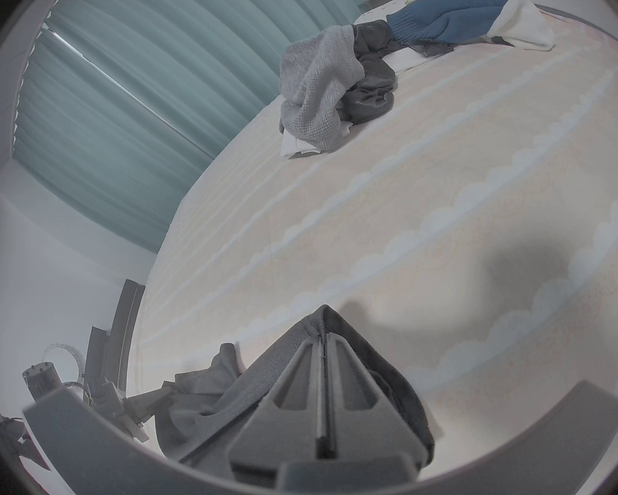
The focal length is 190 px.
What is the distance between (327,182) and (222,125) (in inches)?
55.69

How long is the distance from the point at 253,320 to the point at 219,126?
4.866 feet

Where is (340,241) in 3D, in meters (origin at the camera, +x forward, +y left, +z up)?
(0.149, -0.025, 0.005)

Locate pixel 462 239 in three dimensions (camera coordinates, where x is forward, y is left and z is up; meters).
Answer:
(0.091, -0.091, 0.004)

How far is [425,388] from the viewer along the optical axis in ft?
0.238

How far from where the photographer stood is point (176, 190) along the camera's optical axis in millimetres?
1475

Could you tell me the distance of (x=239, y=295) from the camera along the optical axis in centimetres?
20.7

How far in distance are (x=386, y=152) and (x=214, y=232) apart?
0.336 meters

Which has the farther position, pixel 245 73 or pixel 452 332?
pixel 245 73

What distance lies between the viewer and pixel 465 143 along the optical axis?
0.353 ft

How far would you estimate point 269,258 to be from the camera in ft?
0.655

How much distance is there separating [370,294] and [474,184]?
103 millimetres

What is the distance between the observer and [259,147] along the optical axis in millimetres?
448

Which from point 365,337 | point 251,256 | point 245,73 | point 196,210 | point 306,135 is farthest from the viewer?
point 245,73

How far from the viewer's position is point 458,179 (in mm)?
104

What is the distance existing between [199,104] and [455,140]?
1.534 metres

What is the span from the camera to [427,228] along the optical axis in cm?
10.8

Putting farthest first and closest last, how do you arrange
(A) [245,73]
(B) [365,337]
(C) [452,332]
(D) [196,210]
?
(A) [245,73] → (D) [196,210] → (B) [365,337] → (C) [452,332]

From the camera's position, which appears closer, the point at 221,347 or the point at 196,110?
the point at 221,347

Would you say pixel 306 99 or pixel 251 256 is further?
pixel 251 256

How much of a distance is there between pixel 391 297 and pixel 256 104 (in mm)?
1465

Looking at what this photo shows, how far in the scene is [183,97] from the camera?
3.031 feet

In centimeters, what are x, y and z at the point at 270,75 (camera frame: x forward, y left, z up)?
(93.9, 26.6, 111.3)
